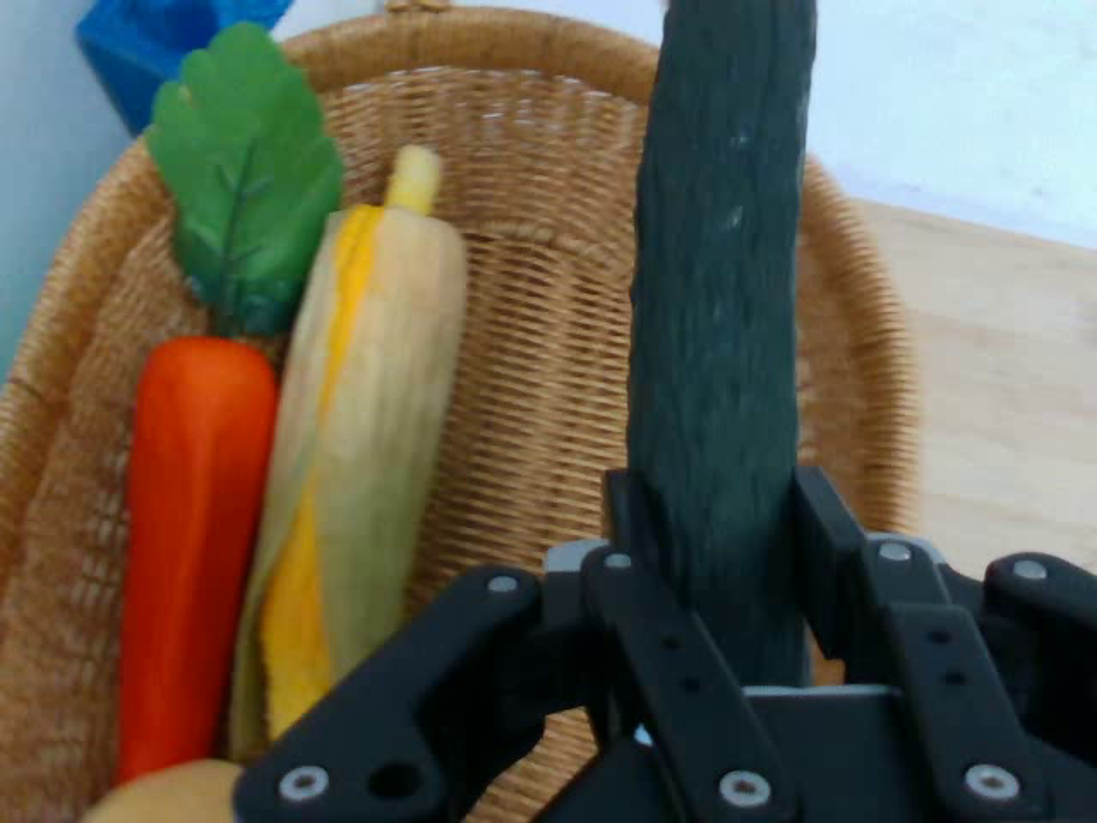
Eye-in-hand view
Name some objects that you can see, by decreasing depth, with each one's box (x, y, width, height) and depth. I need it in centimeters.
blue plastic object: [77, 0, 214, 134], 58.1 cm
brown wicker basket: [0, 9, 919, 814], 38.2 cm
yellow corn cob: [230, 147, 236, 609], 32.4 cm
orange carrot: [117, 338, 161, 444], 31.8 cm

